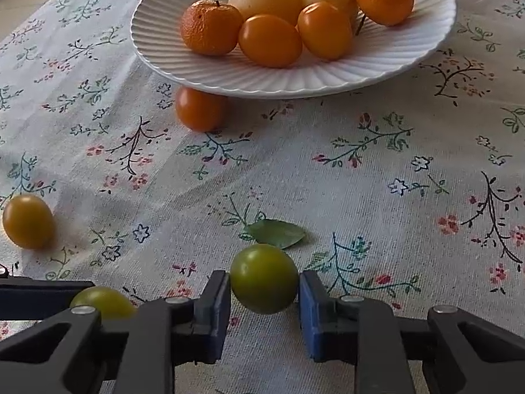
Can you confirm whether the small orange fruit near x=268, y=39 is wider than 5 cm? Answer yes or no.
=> No
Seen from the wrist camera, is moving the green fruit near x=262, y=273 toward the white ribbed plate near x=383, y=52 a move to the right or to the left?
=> right
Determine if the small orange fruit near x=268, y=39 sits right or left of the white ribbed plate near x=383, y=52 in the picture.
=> left
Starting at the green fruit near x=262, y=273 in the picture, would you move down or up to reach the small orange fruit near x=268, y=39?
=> up
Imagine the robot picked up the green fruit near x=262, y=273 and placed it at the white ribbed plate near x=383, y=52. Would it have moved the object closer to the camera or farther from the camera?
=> farther
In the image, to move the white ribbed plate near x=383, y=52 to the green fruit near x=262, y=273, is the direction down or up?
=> down
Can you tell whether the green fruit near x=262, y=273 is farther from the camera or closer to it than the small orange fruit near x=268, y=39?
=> closer
